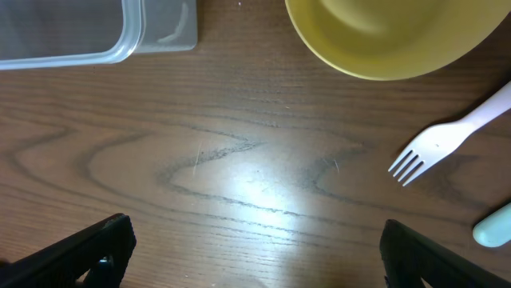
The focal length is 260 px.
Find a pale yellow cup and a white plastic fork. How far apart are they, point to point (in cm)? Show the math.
Pale yellow cup: at (382, 39), depth: about 18.0 cm
White plastic fork: at (435, 143), depth: about 18.9 cm
Offset in the image plane: about 8.5 cm
Depth offset = 18.9 - 18.0 = 0.9 cm
Straight-line distance = sqrt(offset in the image plane^2 + depth offset^2) = sqrt(8.5^2 + 0.9^2) = 8.5 cm
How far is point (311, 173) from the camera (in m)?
0.221
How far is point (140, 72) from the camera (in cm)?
22.8
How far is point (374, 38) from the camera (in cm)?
18.1
